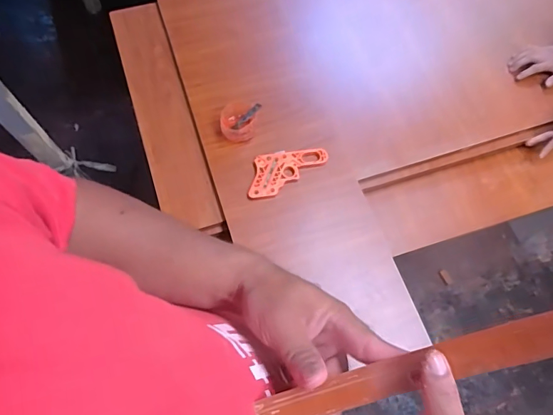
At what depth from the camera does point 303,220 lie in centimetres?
84.4

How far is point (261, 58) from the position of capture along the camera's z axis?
1016 millimetres

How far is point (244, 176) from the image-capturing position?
0.873 m

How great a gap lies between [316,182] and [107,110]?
1.200m

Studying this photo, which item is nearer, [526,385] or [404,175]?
[404,175]

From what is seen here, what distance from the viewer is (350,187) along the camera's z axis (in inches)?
34.30

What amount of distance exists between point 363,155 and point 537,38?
59.2 cm

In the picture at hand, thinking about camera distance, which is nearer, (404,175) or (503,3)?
(404,175)

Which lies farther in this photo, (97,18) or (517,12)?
(97,18)

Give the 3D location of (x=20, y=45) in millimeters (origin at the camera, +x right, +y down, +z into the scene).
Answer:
(-1117, -704, 1796)

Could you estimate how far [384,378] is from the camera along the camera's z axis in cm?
25.6

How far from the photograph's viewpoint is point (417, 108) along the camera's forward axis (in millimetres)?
1022

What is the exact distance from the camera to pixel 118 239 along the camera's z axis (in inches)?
14.15

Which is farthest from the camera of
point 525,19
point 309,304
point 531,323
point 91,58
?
point 91,58

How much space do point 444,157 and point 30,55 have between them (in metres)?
1.791

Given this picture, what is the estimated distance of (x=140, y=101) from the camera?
99.4 centimetres

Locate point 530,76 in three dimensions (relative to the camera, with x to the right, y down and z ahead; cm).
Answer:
(62.4, -32.1, 101.1)

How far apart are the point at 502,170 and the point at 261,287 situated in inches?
34.40

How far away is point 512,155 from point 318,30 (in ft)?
1.902

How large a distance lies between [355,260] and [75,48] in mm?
1637

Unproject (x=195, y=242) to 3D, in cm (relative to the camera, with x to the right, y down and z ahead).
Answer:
(-7.2, 3.2, 36.8)

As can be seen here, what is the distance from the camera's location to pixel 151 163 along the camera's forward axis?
3.032 feet

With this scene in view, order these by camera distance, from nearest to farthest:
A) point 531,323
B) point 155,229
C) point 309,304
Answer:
point 531,323 < point 309,304 < point 155,229
